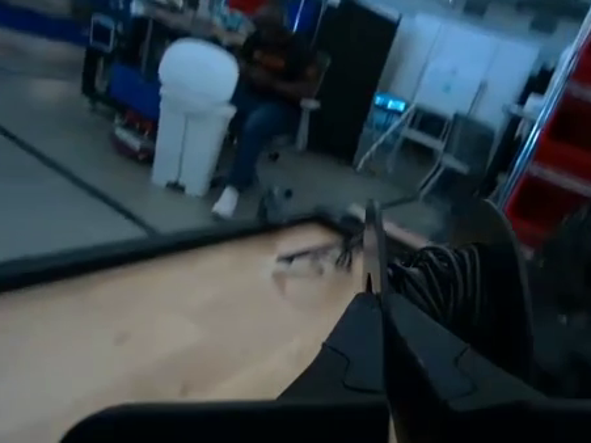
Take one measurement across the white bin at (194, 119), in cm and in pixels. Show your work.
True size: about 38.0 cm
Opposite edges: (159, 133), (219, 152)
Apparent size = sqrt((219 - 159)^2 + (152 - 133)^2) = 63 px
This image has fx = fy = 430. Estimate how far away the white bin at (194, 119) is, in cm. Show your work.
Depth = focal length * true size / apparent size = 430 * 38.0 / 63 = 259.4 cm
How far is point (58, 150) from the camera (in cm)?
269.6
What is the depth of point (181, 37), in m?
3.182
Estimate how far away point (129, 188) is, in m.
2.521
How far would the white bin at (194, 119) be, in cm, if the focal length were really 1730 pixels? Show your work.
Depth = focal length * true size / apparent size = 1730 * 38.0 / 63 = 1043.5 cm
